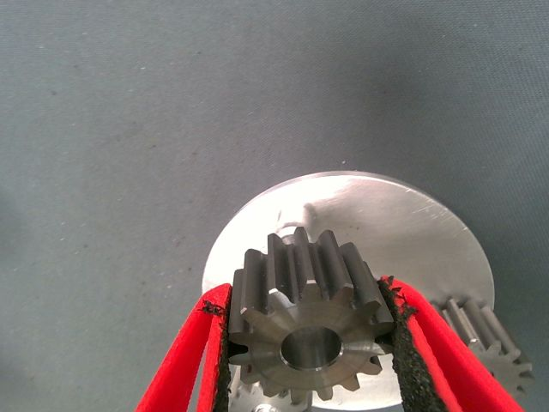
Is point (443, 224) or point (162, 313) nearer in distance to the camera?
point (443, 224)

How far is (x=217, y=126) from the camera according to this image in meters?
0.149

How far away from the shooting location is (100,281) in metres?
0.189

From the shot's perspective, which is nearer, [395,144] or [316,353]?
[316,353]

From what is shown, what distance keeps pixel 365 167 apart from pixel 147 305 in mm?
144

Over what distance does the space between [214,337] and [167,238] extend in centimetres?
10.9

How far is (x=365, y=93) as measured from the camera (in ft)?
0.446

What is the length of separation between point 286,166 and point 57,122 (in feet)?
0.373

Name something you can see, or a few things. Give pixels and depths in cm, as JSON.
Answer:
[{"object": "smaller gear", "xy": [309, 330], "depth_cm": 8.4}]

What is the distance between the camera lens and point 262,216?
5.51 inches

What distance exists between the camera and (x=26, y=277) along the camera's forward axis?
0.197 metres

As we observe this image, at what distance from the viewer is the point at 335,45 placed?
0.431 ft

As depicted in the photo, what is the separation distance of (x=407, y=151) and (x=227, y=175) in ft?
0.268

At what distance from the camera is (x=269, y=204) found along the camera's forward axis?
139 mm

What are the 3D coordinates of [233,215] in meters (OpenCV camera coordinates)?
(-0.022, 0.006, 0.162)

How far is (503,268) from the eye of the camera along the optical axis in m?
0.155

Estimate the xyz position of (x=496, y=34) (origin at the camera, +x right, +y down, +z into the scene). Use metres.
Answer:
(0.082, -0.063, 0.123)

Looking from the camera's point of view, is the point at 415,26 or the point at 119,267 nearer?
the point at 415,26
